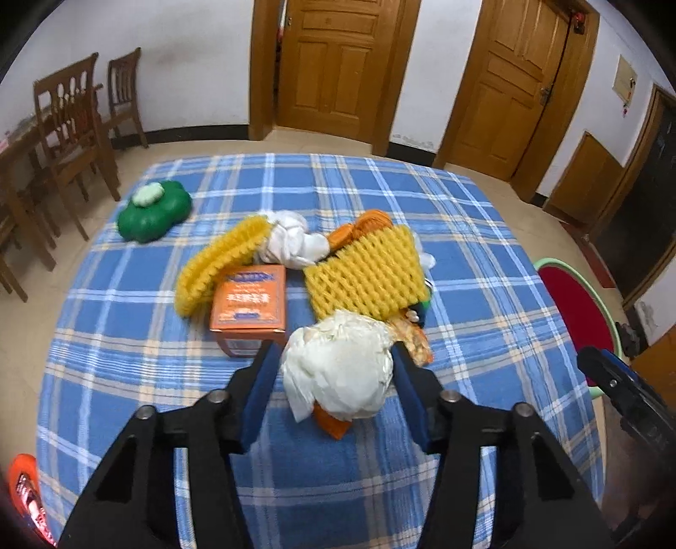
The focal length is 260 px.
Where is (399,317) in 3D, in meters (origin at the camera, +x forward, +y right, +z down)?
(0.184, 0.047, 0.028)

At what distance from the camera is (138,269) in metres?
0.199

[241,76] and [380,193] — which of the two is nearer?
[380,193]

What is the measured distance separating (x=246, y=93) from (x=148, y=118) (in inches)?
36.43

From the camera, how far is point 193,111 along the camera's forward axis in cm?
142.0

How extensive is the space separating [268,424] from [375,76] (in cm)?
193.2

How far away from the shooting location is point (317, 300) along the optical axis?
0.587ft

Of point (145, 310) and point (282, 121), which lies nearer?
point (145, 310)

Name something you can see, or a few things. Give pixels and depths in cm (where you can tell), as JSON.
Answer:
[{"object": "knotted white bag", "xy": [293, 243], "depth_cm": 18.9}, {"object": "crumpled white paper wad", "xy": [338, 370], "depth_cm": 10.0}, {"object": "bench", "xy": [126, 338], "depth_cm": 15.7}, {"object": "orange wrapper", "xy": [412, 338], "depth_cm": 17.7}, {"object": "yellow foam net", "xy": [365, 272]}, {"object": "green clover-shaped toy", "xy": [152, 208], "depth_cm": 21.6}]

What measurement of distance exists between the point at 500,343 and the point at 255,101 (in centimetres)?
187.9

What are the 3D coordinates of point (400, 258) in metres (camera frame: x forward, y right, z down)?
(0.172, 0.044, -0.014)

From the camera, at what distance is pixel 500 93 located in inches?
49.34

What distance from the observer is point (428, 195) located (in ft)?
1.090

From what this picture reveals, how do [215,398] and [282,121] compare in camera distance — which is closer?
[215,398]

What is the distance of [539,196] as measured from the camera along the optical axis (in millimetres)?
1641

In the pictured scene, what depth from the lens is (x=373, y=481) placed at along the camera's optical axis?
12.4 centimetres

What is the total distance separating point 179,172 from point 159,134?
200.4 cm

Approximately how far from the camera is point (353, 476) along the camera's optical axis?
0.412 ft
